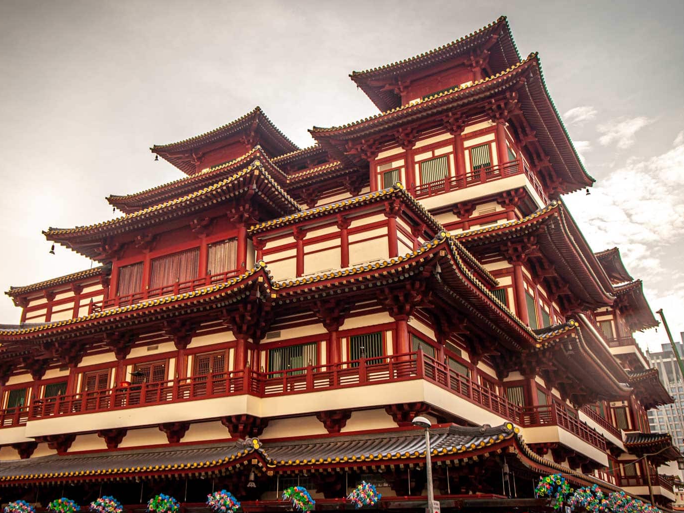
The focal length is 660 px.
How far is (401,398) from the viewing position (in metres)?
22.2

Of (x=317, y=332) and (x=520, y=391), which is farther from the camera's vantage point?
(x=520, y=391)

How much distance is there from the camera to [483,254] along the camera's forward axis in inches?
1252

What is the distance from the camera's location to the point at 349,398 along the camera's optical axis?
23058mm

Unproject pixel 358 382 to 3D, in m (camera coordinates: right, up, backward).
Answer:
(0.58, -4.49, -23.27)

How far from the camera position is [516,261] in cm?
3113

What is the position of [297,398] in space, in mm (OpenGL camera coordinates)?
(-1653, -5251, -24163)

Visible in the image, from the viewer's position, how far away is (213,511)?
2185 cm

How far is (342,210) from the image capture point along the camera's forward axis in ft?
90.5

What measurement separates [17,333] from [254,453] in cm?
1566

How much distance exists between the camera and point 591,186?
42.4m

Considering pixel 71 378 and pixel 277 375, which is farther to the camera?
pixel 71 378

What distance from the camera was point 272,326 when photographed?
2639 centimetres

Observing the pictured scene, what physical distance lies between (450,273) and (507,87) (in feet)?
47.4

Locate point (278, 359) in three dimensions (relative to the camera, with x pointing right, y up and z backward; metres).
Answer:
(-2.55, -4.09, -25.91)

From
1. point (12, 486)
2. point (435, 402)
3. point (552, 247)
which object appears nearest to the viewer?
point (435, 402)

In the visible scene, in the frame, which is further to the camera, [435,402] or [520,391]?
[520,391]

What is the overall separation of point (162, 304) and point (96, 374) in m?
6.72

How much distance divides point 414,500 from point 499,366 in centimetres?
1167

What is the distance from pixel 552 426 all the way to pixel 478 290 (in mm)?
8361

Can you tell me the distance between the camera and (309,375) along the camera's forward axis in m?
24.4

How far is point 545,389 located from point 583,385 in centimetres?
502

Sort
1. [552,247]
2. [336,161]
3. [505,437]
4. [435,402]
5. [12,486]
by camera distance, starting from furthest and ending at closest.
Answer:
[336,161], [552,247], [12,486], [435,402], [505,437]
